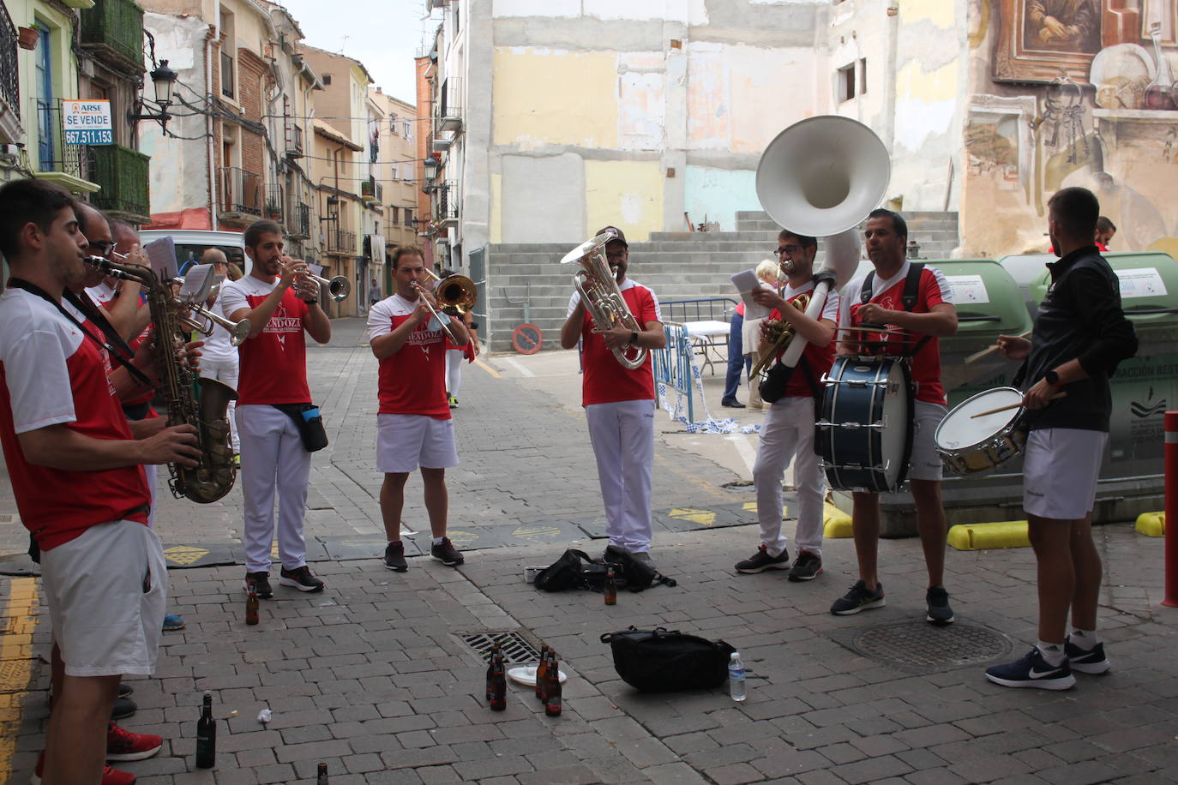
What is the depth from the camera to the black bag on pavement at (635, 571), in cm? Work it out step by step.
Edges: (608, 545), (674, 587)
Actual size across the view ≈ 43.2 cm
Apparent size = √((674 − 608)² + (587 − 545)²) = 78 px
Focal length ≈ 1060 px
Depth = focal length × actual size / apparent size = 1060 × 43.2 / 78 = 587.1 cm
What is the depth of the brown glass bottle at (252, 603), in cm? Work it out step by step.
Edges: (251, 586), (251, 625)
Actual size across the view ≈ 19.5 cm
Apparent size = 625 − 586 = 39 px
Depth = focal length × actual size / apparent size = 1060 × 19.5 / 39 = 530.0 cm
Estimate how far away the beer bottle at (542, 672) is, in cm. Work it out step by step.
Edges: (545, 643), (540, 701)
Actual size across the view ≈ 23.5 cm
Apparent size = √((545 − 540)² + (701 − 643)²) = 58 px
Depth = focal length × actual size / apparent size = 1060 × 23.5 / 58 = 429.5 cm
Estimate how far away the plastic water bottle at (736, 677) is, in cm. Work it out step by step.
Edges: (735, 652), (738, 702)
Actual size across the view ≈ 20.6 cm
Apparent size = √((738 − 735)² + (702 − 652)²) = 50 px
Depth = focal length × actual size / apparent size = 1060 × 20.6 / 50 = 436.7 cm
